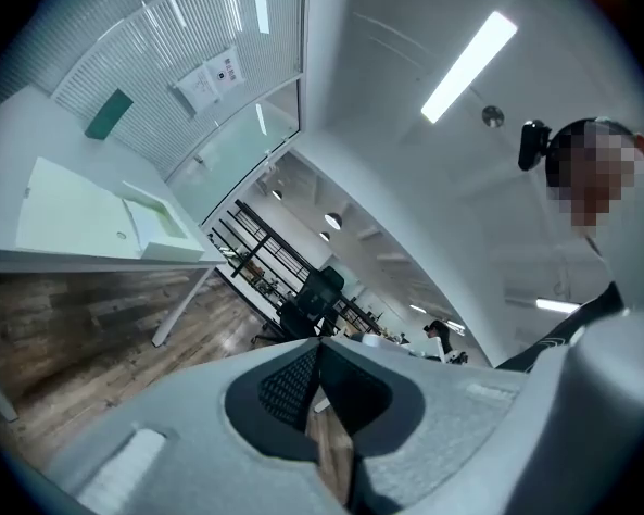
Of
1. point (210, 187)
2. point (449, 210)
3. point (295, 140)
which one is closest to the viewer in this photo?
point (210, 187)

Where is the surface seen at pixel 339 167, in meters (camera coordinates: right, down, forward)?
(0.278, -1.438, 2.423)

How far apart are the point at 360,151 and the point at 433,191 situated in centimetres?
155.0

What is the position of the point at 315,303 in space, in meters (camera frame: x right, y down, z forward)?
(-0.082, 0.580, 2.010)

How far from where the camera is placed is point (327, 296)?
2.046m

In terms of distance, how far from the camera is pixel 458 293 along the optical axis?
2.613 m

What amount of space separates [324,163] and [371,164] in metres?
0.823

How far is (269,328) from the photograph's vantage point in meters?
1.959

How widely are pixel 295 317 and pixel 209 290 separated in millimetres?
1096

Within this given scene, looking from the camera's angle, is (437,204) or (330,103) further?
(437,204)

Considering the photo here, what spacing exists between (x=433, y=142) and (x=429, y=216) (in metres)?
1.272

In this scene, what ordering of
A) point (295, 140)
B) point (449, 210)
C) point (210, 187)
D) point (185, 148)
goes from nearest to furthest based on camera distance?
point (185, 148) < point (210, 187) < point (295, 140) < point (449, 210)

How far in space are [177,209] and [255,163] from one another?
1.719 metres

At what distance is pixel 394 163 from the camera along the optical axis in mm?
2535

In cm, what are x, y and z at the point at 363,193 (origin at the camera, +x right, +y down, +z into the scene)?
(64.9, -100.2, 244.1)

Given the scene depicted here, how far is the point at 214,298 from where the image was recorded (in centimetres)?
168.8

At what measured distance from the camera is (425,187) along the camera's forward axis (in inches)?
101.26

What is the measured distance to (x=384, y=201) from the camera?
2.483 meters

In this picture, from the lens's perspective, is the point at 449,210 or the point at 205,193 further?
the point at 449,210

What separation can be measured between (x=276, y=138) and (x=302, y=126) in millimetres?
436

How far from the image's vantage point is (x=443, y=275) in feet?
8.420

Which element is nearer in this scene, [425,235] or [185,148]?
[185,148]

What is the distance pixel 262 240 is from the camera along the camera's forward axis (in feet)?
7.738
